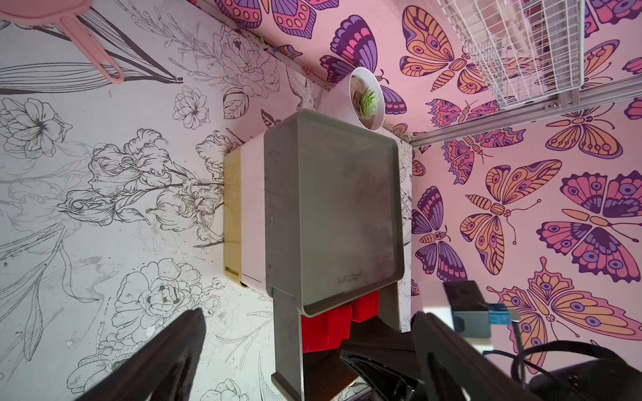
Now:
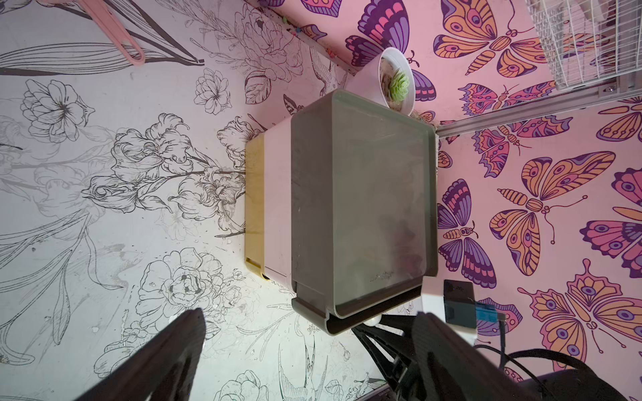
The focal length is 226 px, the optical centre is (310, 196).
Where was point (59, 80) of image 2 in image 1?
[36, 98]
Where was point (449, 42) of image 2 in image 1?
[414, 63]
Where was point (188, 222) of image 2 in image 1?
[167, 233]
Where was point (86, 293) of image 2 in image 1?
[60, 307]
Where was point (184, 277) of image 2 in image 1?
[162, 287]
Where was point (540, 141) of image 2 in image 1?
[500, 151]
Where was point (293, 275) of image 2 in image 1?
[268, 281]
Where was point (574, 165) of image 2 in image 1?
[529, 172]
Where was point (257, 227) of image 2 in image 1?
[236, 236]
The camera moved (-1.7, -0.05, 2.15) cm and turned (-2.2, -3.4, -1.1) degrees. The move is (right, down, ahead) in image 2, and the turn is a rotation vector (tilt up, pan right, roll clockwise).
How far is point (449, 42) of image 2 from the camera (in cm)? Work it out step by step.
In image 1: (414, 63)
Lens distortion: small, but non-square pixels can throw off triangulation
Estimated depth: about 47.3 cm
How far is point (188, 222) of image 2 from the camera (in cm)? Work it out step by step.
In image 1: (167, 233)
Lens distortion: small
Without the rotation = (167, 233) rotated by (2.2, 3.4, 1.1) degrees = (185, 221)
Disparity in x = 185 - 188 = -3 px, too small to triangulate
Estimated depth: about 32.3 cm
